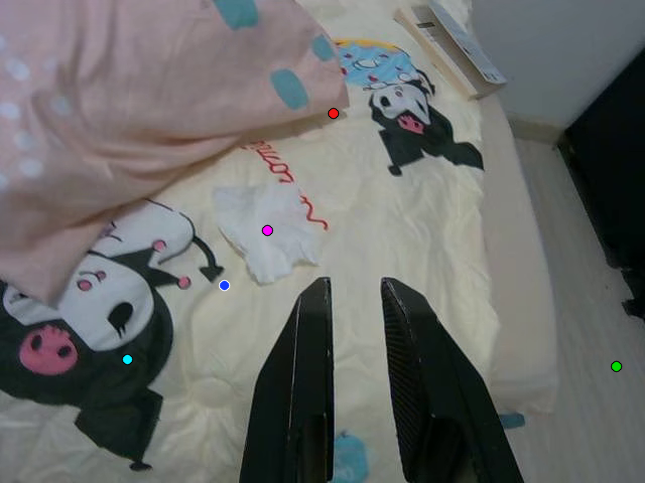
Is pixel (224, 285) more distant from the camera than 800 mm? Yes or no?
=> no
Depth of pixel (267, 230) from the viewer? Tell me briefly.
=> Depth: 399 mm.
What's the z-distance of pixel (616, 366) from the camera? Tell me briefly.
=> The depth is 953 mm.
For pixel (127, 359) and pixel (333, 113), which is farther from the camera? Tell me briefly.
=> The more distant is pixel (333, 113).
